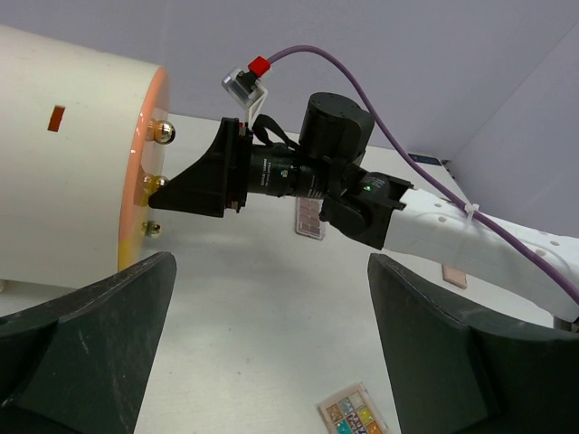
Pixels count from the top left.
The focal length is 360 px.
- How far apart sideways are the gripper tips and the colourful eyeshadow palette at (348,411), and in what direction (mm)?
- 88 mm to the right or so.
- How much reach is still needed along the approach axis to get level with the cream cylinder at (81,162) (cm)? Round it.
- Approx. 13 cm.
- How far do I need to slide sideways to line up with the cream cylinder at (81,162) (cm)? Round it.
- Roughly 16 cm to the left.
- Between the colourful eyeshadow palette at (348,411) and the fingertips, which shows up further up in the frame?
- The fingertips are further up in the frame.
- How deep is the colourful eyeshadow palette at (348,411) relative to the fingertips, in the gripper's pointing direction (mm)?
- Still 13 mm.
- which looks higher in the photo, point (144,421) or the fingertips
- The fingertips are higher in the photo.
